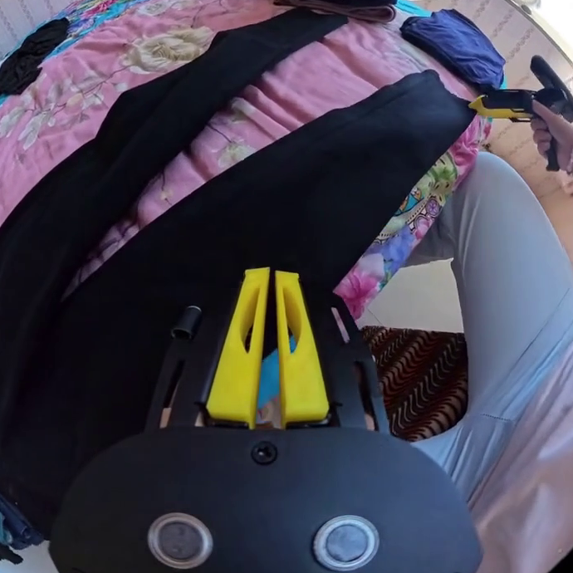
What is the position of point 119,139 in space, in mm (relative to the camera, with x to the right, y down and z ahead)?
(-186, -162, 187)

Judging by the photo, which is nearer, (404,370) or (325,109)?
(325,109)

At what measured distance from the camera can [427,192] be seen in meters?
0.279

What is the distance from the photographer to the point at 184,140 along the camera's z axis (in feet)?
0.645

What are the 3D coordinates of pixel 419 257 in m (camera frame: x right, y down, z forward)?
(0.311, -0.064, 0.492)

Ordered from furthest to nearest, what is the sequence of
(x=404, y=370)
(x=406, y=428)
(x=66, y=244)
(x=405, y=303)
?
(x=405, y=303) > (x=404, y=370) > (x=406, y=428) > (x=66, y=244)

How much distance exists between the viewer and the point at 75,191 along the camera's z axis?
0.179 metres

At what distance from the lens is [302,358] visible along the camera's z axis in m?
0.079

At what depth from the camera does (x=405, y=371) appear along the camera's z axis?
426mm

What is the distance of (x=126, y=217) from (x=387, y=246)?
1.006 ft

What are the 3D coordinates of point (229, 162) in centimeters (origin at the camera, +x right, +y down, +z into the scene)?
(-5.9, -12.9, 21.8)

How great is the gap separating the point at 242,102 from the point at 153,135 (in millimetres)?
120

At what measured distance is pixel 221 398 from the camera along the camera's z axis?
6.5cm

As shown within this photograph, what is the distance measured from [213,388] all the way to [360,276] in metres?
0.225

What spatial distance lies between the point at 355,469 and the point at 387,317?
904 millimetres

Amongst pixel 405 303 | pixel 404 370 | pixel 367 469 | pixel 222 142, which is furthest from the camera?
pixel 405 303

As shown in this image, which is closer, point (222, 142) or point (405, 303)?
point (222, 142)

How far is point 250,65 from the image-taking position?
205 mm

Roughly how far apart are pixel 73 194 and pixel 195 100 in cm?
17.1

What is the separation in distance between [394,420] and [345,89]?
52.1cm

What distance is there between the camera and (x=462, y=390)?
11.05 inches

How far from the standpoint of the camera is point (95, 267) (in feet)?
0.614

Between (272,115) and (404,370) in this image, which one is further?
(404,370)
